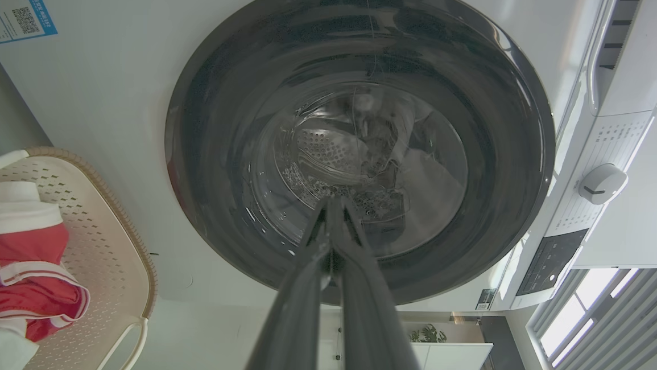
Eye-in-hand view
**Question:** Give me the depth of the basket at (107, 246).
**Answer:** about 40.0 centimetres

**Question:** Give me the depth of point (229, 359).
**Answer:** about 99.3 centimetres

**Question:** Give me the depth of point (438, 79).
**Answer:** about 28.7 centimetres

**Question:** Give me the depth of point (165, 184).
**Answer:** about 40.6 centimetres

**Question:** Give me the depth of point (258, 86).
**Answer:** about 31.1 centimetres

**Question:** Give me the depth of point (342, 93).
**Answer:** about 33.4 centimetres

**Question:** Point (135, 54) is less than 16 centimetres from camera, true? Write 1 for yes and 0 for no.
**Answer:** 0

